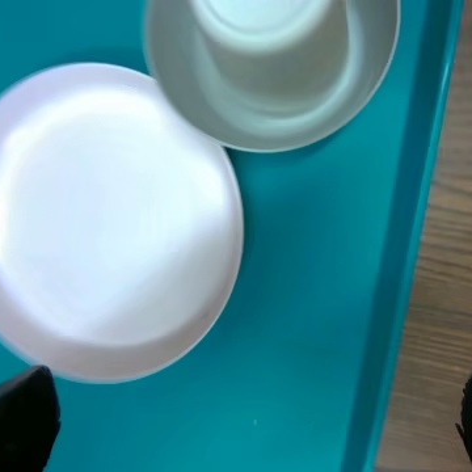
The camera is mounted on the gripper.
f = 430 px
Query: Before grasping the white bowl seen at (95, 211), does the gripper need to go left?
Result: Yes
Query: Would moving the gripper 4 in in its pointing direction leave it still before the white bowl seen at (95, 211)?
Result: Yes
